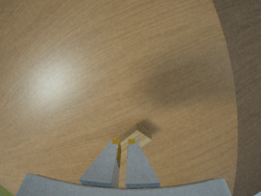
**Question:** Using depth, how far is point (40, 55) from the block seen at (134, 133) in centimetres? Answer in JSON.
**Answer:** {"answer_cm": 14.2}

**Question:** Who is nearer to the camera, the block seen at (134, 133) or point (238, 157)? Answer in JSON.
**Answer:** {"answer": "block seen at (134, 133)"}

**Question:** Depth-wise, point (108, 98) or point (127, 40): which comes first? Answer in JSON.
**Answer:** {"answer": "point (127, 40)"}

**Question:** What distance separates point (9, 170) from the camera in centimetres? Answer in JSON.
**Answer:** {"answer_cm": 30.3}

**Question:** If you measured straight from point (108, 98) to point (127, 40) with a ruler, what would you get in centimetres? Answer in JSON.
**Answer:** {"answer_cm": 6.7}

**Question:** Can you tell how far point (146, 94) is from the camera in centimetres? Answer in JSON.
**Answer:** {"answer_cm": 15.8}

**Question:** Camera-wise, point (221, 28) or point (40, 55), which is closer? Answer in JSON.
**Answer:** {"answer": "point (221, 28)"}

